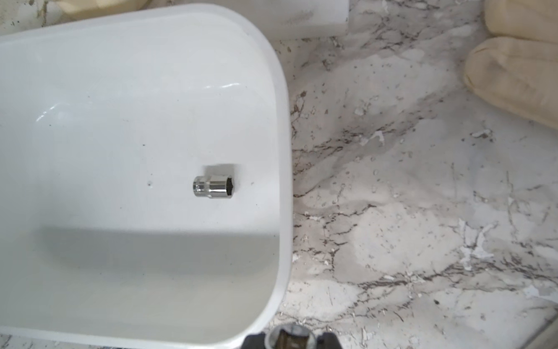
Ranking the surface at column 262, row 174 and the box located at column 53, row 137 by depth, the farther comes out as the box located at column 53, row 137.
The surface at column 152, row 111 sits 22 centimetres from the camera.
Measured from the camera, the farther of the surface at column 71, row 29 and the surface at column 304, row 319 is the surface at column 304, row 319.
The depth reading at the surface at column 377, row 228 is 19 centimetres.
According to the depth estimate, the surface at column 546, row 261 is 17 centimetres from the camera.
